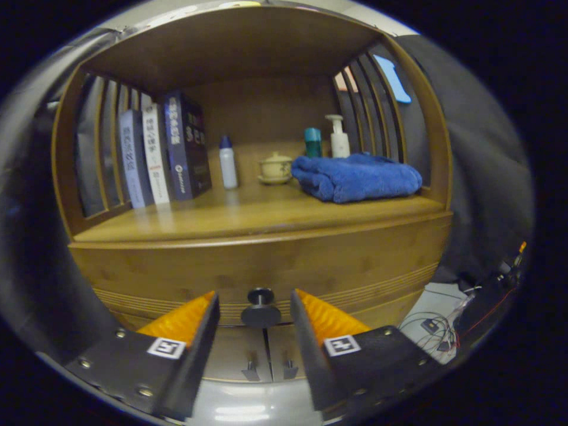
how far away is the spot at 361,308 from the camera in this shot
The camera is 21.4cm from the spot at 361,308.

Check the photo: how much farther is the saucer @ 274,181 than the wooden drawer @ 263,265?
by 23.6cm

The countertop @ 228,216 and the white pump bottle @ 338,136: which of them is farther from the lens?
The white pump bottle, I'd say.

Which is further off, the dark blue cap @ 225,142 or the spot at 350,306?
The dark blue cap @ 225,142, I'd say.

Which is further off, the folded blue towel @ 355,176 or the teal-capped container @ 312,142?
My answer is the teal-capped container.

